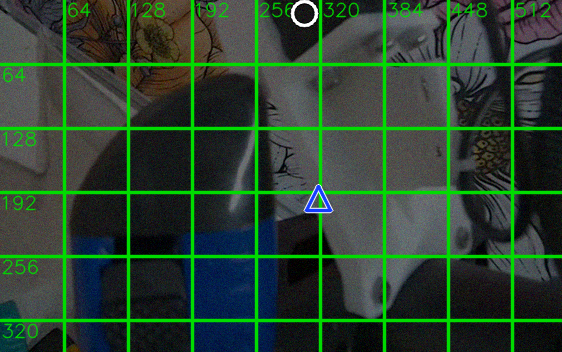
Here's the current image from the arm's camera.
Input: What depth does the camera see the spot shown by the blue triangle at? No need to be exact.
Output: 13 centimetres
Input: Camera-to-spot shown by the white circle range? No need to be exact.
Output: 13 centimetres
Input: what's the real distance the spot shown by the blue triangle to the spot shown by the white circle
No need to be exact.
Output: 5 centimetres
